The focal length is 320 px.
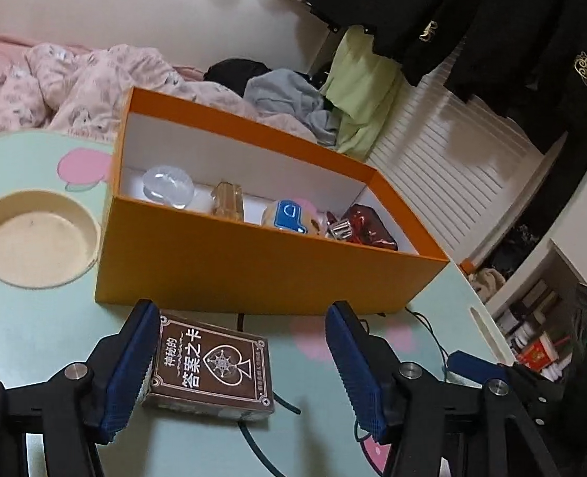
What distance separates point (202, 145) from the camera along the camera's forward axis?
0.234 m

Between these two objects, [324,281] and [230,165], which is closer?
[324,281]

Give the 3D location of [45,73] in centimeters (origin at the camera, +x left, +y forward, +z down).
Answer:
(59.2, 54.1, -40.7)

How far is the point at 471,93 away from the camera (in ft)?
2.423

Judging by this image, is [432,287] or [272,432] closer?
[272,432]

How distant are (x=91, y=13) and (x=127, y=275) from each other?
139.8cm

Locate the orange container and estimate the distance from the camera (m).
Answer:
[243, 266], 0.151 m

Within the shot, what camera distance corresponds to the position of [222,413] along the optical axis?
0.400 feet

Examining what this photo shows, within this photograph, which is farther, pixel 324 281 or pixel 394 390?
pixel 324 281

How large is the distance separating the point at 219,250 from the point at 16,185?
150 millimetres

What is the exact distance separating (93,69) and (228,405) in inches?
25.58

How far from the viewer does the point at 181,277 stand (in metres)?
0.143

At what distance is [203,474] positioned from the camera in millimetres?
104

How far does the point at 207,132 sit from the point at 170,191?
0.053 meters

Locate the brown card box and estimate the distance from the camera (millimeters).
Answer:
[210,366], 125 millimeters

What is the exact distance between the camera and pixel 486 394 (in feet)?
0.223

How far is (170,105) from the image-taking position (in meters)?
0.201

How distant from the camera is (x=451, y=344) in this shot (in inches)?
11.21

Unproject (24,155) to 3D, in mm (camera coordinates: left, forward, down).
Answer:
(197, 173, -61)
